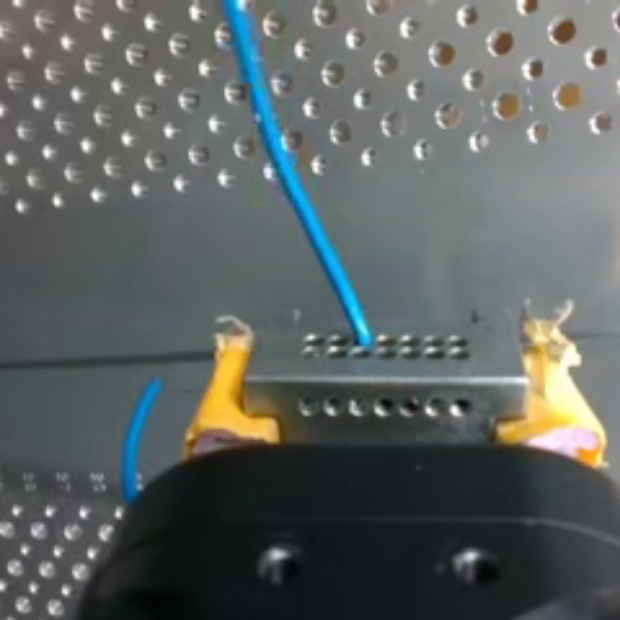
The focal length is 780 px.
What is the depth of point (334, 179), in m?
0.29
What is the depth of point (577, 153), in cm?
26.4
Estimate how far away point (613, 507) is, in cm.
8.5
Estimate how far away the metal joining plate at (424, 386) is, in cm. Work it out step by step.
Real size ≈ 4.4 cm
Edges: (246, 389), (525, 382)
Size in pixels = √((525 − 246)² + (389 − 382)²) = 279 px
Distance from the camera = focal length × real size / size in pixels = 780 × 4.4 / 279 = 12.3 cm
